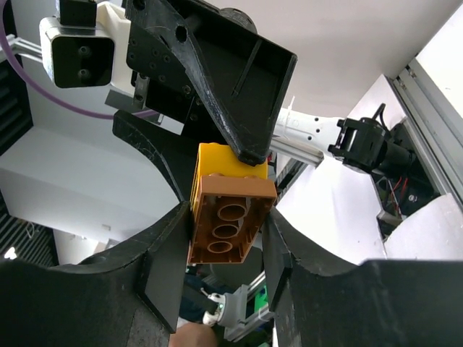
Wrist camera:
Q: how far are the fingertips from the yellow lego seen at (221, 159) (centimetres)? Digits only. 3.4
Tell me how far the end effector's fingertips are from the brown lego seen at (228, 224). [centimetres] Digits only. 2.0
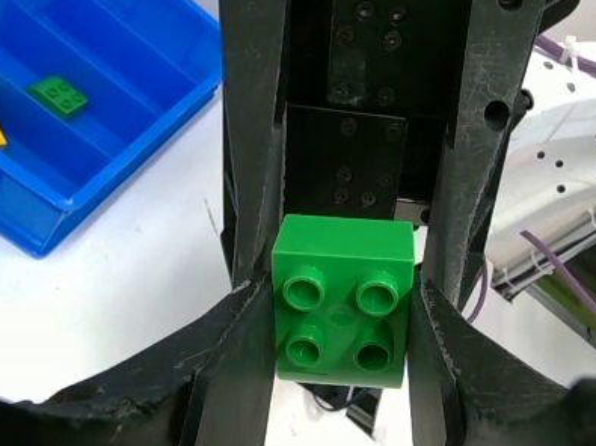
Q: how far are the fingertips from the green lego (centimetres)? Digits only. 1.6
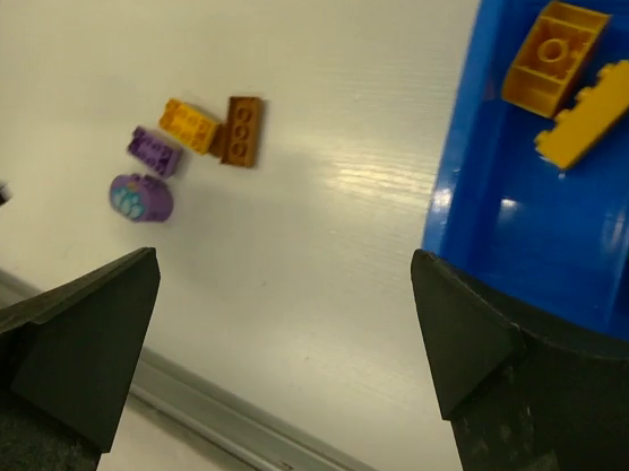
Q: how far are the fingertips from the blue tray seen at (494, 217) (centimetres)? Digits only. 20.3
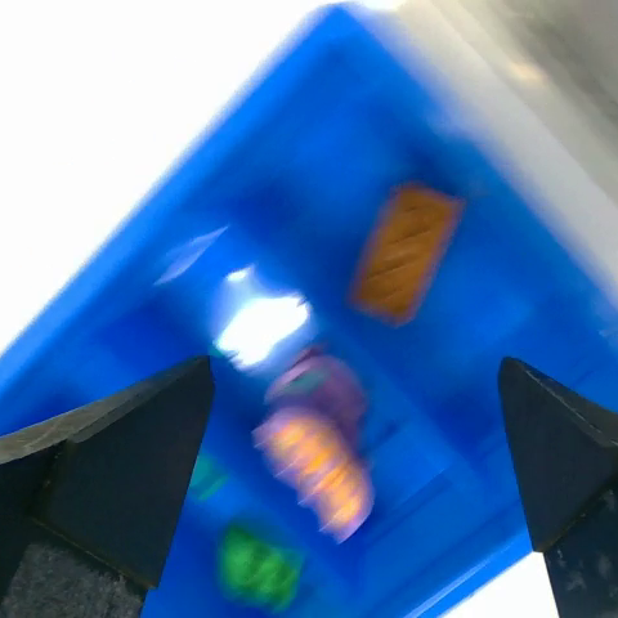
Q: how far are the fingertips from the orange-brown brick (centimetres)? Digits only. 10.9
